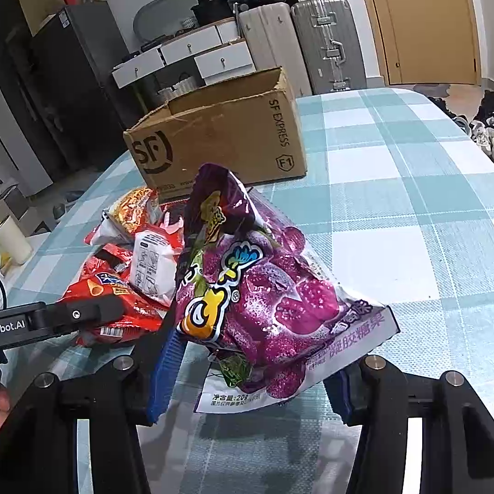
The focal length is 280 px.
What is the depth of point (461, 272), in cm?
16.1
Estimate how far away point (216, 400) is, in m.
0.108
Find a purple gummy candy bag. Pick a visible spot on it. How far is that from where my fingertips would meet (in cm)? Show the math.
Where the fingertips would meet: pixel (250, 318), depth ≈ 12.9 cm
Purple gummy candy bag: pixel (256, 292), depth ≈ 8.8 cm
Forward = object depth − fingertip depth = 8.8 − 12.9 = -4.1 cm
Right of the fingertips ≈ 0.2 cm
Down from the fingertips ≈ -2.0 cm
Distance = √(forward² + right² + down²) = √((-4.1)² + 0.2² + (-2.0)²) = 4.6 cm
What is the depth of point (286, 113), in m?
0.251
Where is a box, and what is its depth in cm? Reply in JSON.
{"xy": [238, 123], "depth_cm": 26.7}
